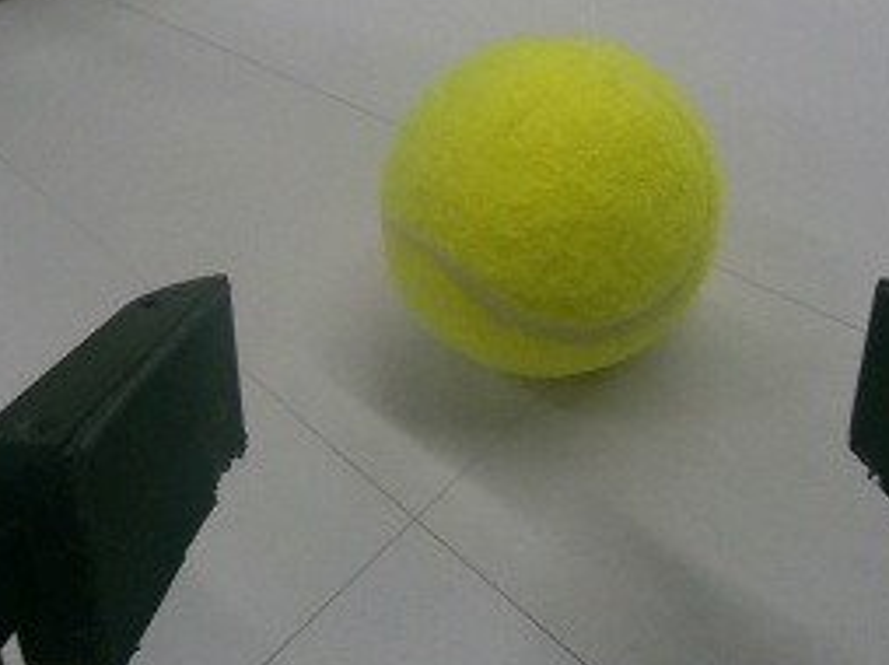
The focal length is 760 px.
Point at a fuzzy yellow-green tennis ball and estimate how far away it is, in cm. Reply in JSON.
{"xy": [551, 166], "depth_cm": 12.3}
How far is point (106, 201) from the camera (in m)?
0.24
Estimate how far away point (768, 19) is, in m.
0.27
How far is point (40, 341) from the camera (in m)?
0.19
